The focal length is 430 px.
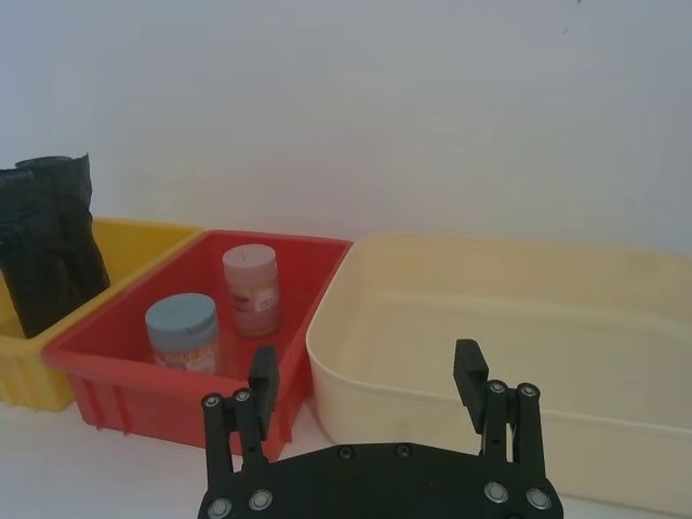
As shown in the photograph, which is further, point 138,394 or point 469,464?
point 138,394

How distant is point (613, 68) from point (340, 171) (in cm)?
29.7

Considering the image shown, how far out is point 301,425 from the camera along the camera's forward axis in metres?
0.323

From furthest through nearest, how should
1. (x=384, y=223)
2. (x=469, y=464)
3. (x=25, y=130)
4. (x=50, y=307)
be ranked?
(x=25, y=130) > (x=384, y=223) > (x=50, y=307) > (x=469, y=464)

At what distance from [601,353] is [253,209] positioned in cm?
42.4

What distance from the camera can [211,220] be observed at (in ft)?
1.897

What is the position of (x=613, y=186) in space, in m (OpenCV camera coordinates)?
(0.287, -0.078, 0.455)

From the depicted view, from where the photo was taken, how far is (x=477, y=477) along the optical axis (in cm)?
10.4

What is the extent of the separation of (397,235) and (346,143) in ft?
0.405

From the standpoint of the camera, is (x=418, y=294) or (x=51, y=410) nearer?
(x=51, y=410)

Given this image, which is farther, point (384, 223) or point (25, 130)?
point (25, 130)

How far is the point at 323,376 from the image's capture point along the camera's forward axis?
0.879ft

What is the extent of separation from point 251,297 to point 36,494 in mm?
203

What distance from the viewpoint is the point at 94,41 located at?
510 millimetres

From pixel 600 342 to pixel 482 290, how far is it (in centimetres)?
12.4

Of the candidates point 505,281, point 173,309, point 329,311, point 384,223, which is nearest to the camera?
point 173,309

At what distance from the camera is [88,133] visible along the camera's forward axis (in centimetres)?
56.3

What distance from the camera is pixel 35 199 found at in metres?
0.394

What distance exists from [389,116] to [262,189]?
18.4 centimetres

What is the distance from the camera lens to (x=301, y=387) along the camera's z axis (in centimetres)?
31.4

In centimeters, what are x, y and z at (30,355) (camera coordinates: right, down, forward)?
(-22.4, 6.8, 29.9)

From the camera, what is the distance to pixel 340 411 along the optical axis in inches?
10.69

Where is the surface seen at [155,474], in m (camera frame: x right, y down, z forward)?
(-0.129, 0.145, 0.284)
